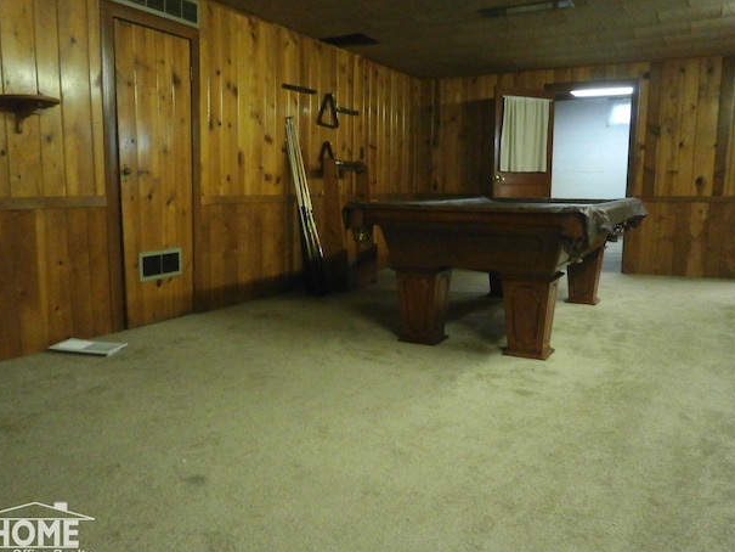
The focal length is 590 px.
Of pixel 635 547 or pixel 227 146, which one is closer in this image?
pixel 635 547

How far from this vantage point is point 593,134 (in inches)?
412

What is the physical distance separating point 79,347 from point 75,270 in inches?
18.9

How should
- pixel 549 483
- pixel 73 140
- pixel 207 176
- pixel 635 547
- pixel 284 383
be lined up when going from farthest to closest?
1. pixel 207 176
2. pixel 73 140
3. pixel 284 383
4. pixel 549 483
5. pixel 635 547

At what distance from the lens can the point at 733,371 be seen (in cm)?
305

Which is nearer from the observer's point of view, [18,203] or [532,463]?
[532,463]

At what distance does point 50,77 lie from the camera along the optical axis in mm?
3212

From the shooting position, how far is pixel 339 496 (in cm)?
180

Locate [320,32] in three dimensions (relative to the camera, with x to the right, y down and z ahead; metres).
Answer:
(-0.41, -2.12, 5.16)

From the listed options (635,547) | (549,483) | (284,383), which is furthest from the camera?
(284,383)

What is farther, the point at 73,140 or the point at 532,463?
the point at 73,140

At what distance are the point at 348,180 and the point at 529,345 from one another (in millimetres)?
3316

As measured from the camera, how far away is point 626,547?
1.55 metres

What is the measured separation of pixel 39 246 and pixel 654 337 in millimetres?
3673

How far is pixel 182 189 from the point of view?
4.18 m

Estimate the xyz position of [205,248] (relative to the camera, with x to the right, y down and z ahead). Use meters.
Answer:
(-1.20, -0.20, 4.41)

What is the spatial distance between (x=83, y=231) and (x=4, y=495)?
205cm

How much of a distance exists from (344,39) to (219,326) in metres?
3.04

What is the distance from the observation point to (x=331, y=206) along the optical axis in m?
5.43

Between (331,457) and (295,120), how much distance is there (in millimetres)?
3785

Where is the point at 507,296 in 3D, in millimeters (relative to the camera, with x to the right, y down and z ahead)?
(770, 110, 3287)

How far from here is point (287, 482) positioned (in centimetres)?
188

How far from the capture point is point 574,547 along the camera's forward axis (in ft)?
5.10
